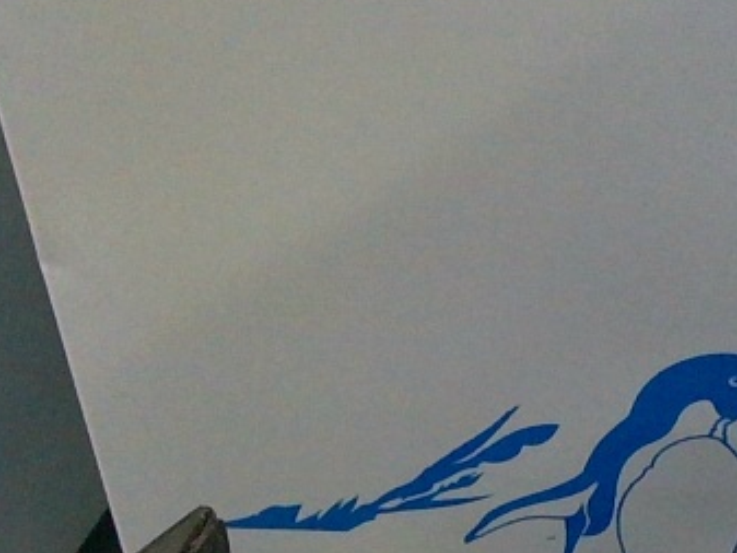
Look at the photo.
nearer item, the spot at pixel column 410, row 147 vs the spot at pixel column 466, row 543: The spot at pixel column 410, row 147
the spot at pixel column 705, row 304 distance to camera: 227 mm
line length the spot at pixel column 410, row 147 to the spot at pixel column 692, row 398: 106 mm
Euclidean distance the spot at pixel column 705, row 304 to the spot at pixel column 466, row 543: 110 mm
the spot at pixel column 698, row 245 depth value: 220 mm
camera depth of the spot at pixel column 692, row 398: 239 mm
